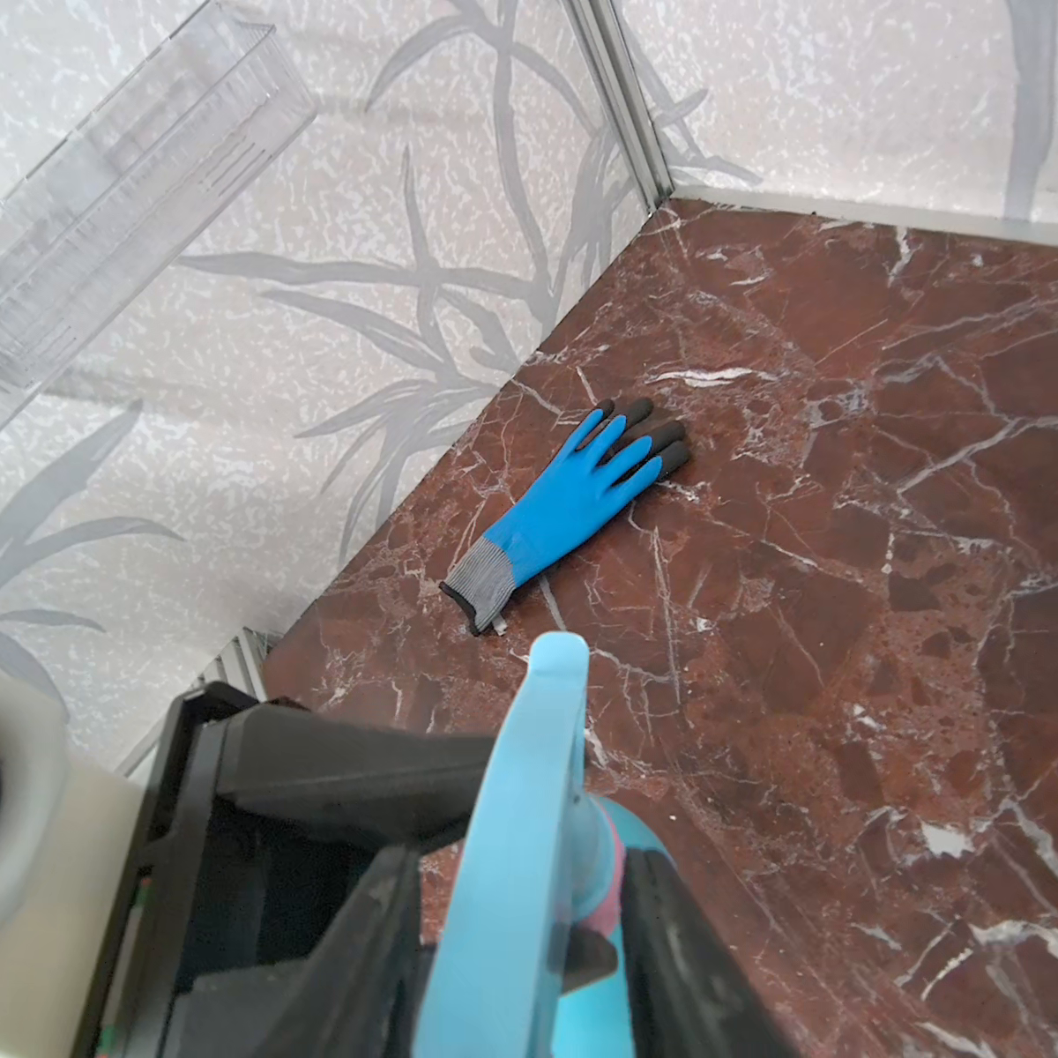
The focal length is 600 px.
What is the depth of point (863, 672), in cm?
36.1
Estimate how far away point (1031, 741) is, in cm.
30.7
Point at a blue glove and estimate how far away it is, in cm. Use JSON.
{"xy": [569, 495], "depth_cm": 52.2}
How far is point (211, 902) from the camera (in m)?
0.122
